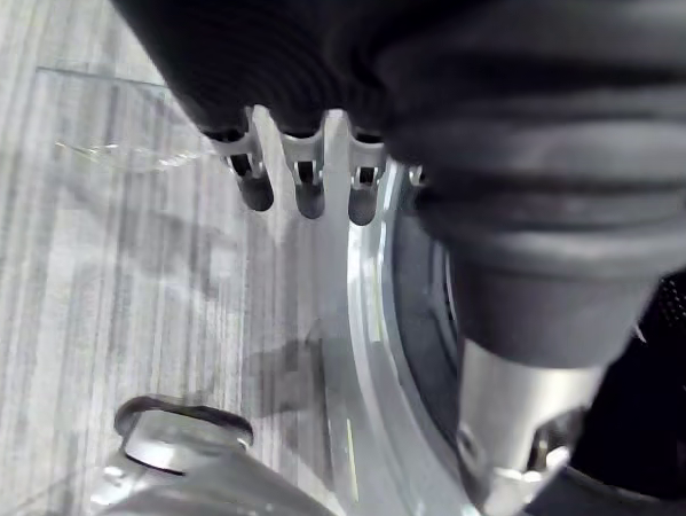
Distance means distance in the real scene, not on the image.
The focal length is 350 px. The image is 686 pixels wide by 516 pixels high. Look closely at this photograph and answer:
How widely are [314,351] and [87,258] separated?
37.4cm

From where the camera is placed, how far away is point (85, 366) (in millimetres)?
501

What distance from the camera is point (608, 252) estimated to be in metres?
0.045

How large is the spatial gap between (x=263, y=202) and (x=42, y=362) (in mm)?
512

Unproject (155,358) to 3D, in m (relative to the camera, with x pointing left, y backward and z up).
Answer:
(0.281, -0.523, -0.151)

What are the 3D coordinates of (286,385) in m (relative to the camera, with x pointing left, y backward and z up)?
(0.092, -0.559, -0.210)

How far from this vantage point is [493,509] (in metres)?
0.076

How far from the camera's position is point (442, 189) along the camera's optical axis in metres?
0.054

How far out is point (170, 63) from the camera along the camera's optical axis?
72 mm

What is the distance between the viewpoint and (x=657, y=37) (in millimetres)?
36

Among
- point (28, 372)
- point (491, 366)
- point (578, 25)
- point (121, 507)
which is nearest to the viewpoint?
point (578, 25)

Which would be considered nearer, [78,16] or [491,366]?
[491,366]

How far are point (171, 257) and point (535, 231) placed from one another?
1.977 ft

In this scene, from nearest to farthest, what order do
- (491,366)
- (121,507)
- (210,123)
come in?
1. (491,366)
2. (210,123)
3. (121,507)

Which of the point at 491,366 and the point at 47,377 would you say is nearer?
the point at 491,366

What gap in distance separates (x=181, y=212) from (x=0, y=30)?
1.417ft

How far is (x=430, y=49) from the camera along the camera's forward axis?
0.044 metres

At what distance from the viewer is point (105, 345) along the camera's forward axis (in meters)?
0.513

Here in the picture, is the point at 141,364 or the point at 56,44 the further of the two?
the point at 56,44

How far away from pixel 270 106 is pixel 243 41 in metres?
0.021

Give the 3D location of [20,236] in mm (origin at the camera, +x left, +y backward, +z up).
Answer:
(475, -528, 30)

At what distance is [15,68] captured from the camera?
591mm

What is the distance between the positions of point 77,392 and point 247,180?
1.689 ft
